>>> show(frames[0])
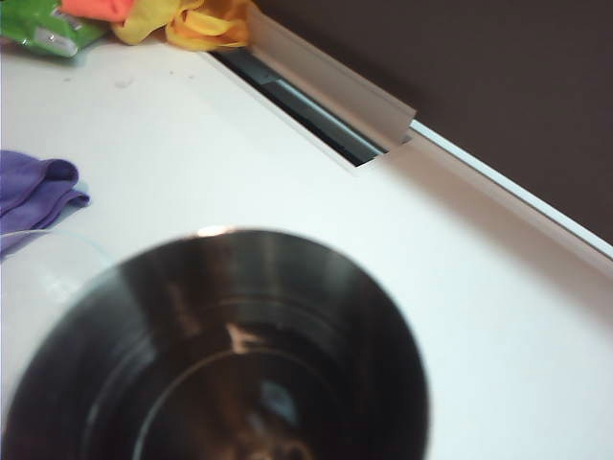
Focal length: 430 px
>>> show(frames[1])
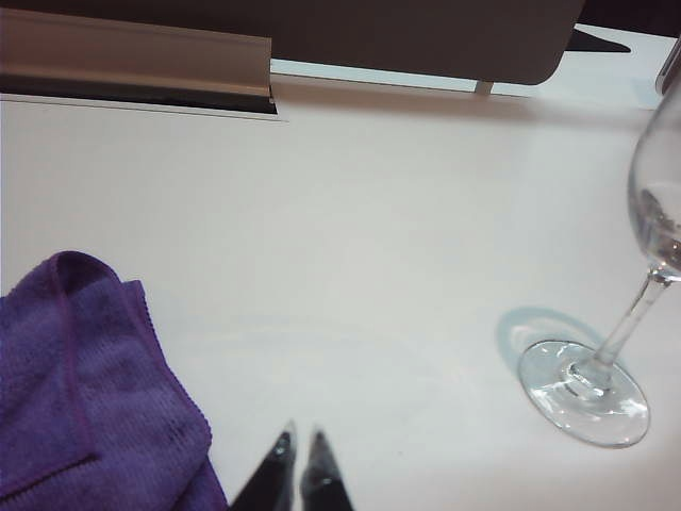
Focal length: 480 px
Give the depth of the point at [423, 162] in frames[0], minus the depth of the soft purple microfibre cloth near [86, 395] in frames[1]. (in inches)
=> 14.7
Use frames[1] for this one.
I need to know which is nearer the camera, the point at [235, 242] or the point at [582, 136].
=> point at [235, 242]
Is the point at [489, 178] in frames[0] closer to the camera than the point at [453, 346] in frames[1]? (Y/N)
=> N
